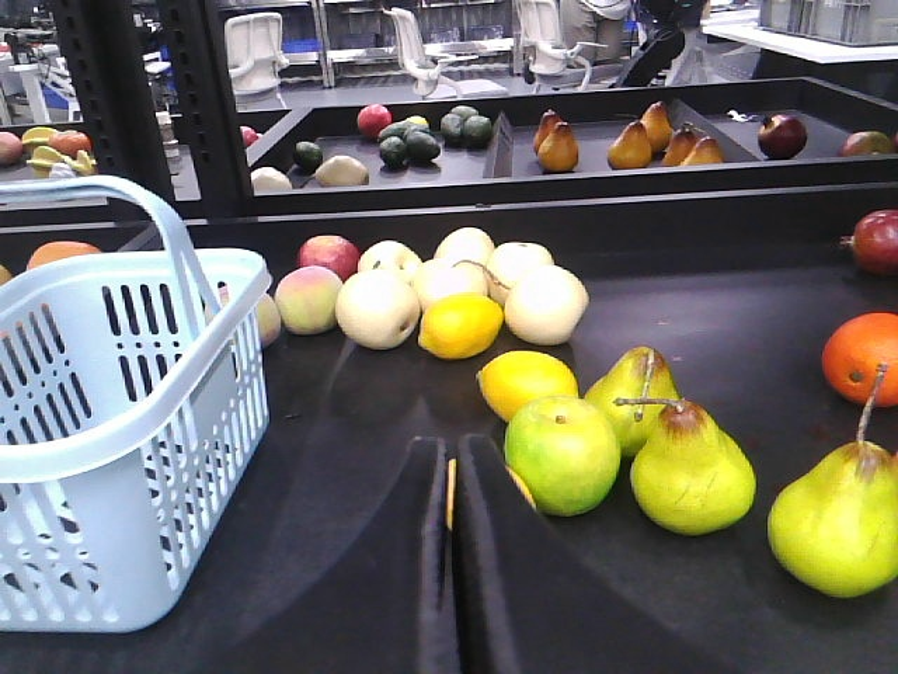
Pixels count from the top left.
from the fingertips, is the basket @ (x=170, y=434) under 10 cm away
Yes or no?
Answer: No.
